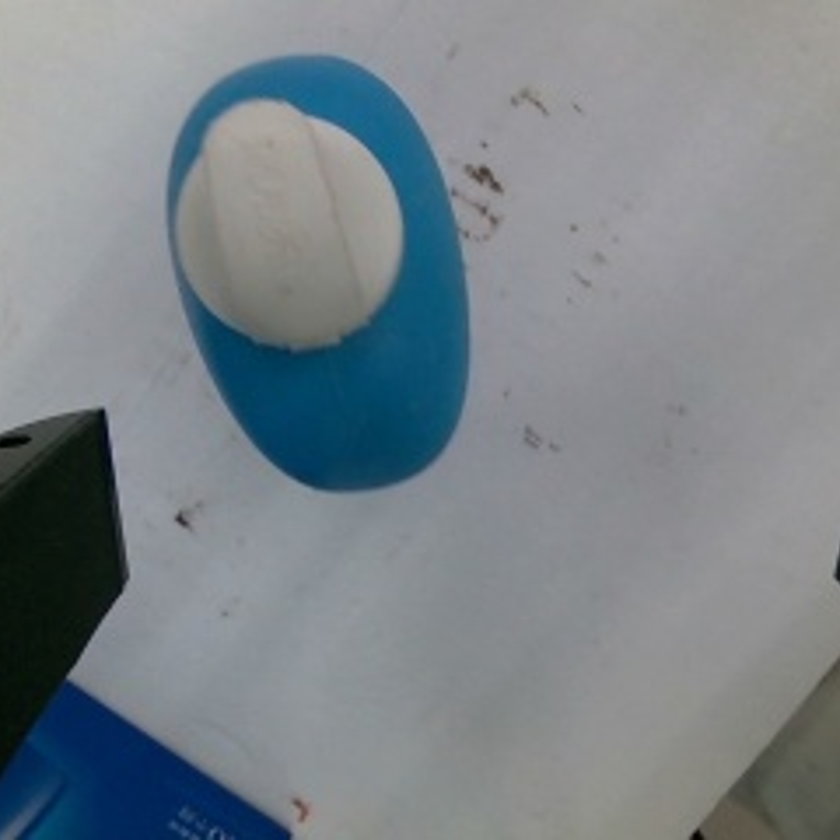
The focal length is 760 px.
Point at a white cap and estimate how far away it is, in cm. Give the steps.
Position in the image: (285, 208)
Endpoints: (187, 183), (394, 278)
Span in pixels = sqrt((394 - 187)**2 + (278 - 183)**2) = 228 px
True span ~ 3.1 cm
Distance = focal length * true span / span in pixels = 760 * 3.1 / 228 = 10.3 cm
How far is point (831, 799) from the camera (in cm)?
44.8
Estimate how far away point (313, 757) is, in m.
0.324
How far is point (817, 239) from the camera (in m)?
0.295
